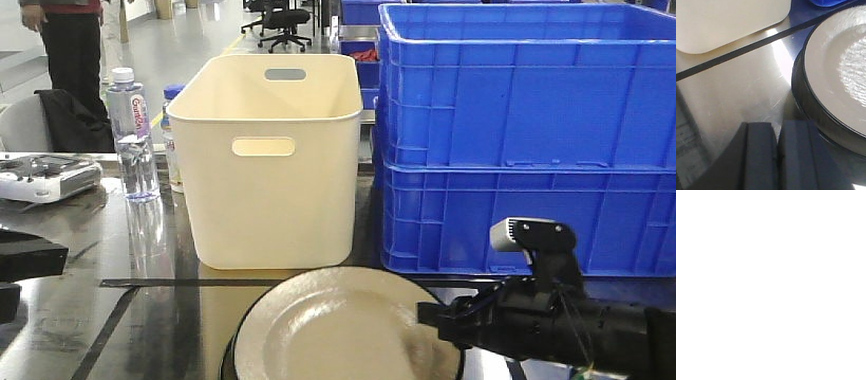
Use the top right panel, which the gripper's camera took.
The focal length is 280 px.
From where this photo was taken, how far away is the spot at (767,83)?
I'd estimate 42.8cm.
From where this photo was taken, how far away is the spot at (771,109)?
I'd estimate 40.0cm.
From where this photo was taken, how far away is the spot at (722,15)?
I'd estimate 42.0cm.
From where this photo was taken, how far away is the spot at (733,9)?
I'd estimate 42.2cm.
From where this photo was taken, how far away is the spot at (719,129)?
I'd estimate 38.5cm.
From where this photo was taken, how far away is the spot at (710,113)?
I'd estimate 40.0cm.
